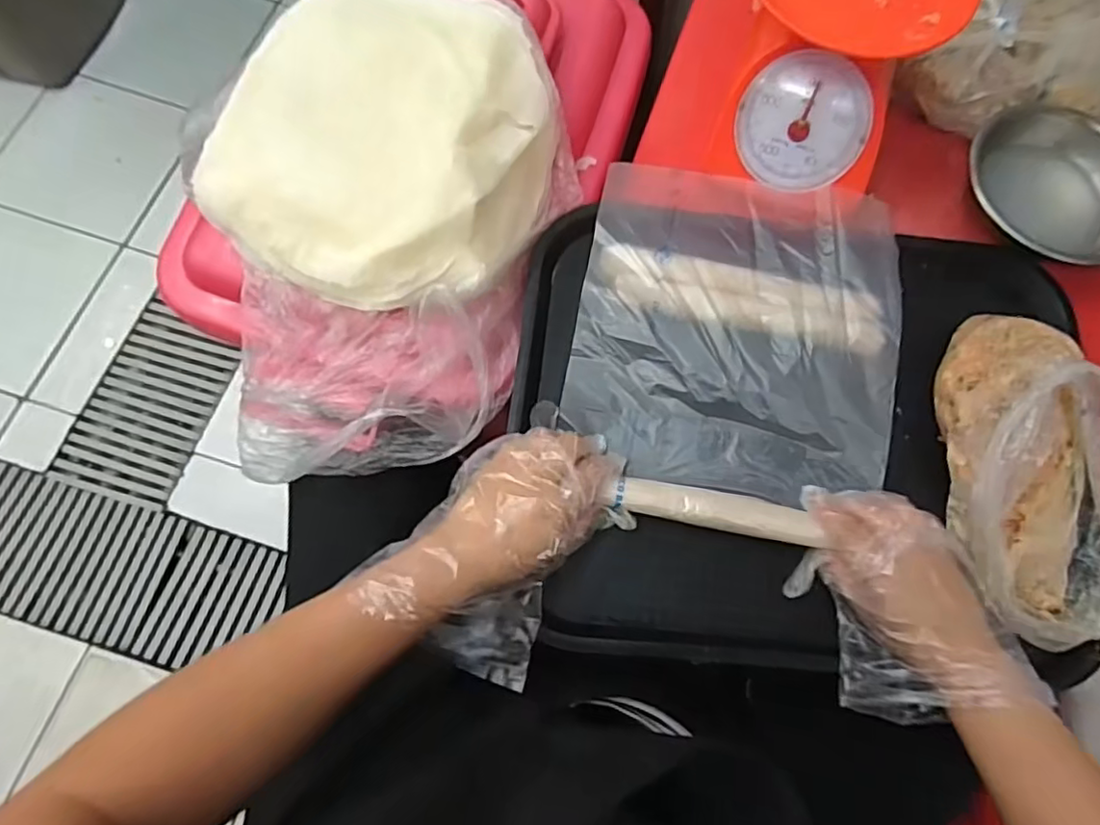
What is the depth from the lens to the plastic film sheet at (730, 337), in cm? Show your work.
Opposite edges: (730, 179), (730, 492)
Actual size across the view ≈ 24.8 cm
Size in the image = 492 − 179 = 313 px
Focal length ≈ 620 px
Distance = focal length × actual size / size in the image = 620 × 24.8 / 313 = 49.1 cm
